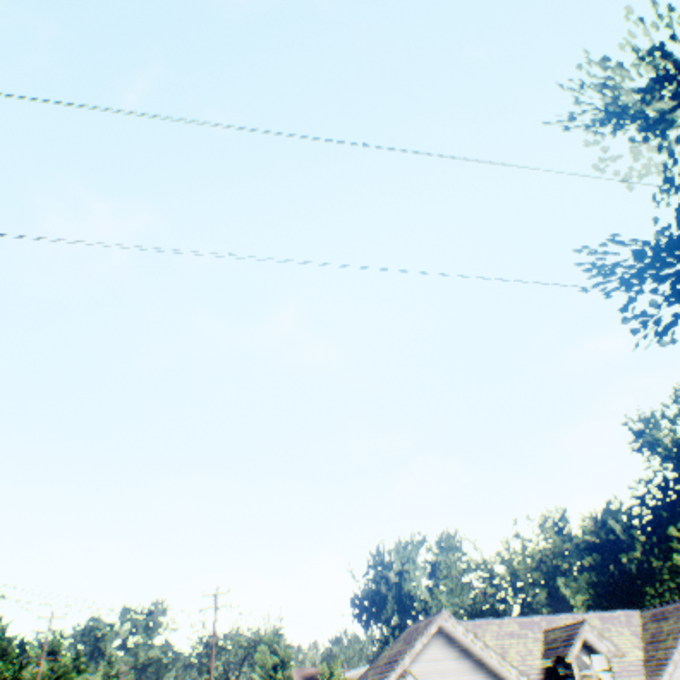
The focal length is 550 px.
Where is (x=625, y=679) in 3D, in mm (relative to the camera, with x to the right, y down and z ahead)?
(14624, 17108, 28416)

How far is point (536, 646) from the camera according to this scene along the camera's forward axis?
30.6m

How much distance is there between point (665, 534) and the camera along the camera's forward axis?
68.8 m

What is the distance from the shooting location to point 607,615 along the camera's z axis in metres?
33.9

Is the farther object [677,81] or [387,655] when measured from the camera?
[387,655]

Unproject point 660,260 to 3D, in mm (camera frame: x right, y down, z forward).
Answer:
(4544, -1153, 7543)

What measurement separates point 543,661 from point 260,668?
58233 millimetres

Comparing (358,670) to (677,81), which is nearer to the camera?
(677,81)

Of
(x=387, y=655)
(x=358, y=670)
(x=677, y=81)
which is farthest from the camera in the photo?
(x=358, y=670)

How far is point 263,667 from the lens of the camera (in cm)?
7600

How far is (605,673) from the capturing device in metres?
28.3

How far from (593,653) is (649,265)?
2782 centimetres

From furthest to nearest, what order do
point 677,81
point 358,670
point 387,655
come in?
point 358,670, point 387,655, point 677,81

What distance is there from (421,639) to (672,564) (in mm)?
47651

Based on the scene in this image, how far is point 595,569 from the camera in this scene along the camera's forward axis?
80357mm

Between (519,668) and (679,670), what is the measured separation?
9.03m

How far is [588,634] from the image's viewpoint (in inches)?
1126

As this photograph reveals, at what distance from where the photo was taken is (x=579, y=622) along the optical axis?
28.7 m

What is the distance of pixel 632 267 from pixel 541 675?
91.0ft

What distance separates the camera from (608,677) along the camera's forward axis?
2808 centimetres

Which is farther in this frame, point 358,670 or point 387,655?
point 358,670

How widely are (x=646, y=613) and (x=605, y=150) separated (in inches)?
1330

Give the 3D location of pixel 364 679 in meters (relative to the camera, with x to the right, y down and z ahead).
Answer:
(1.41, 17.58, 29.74)
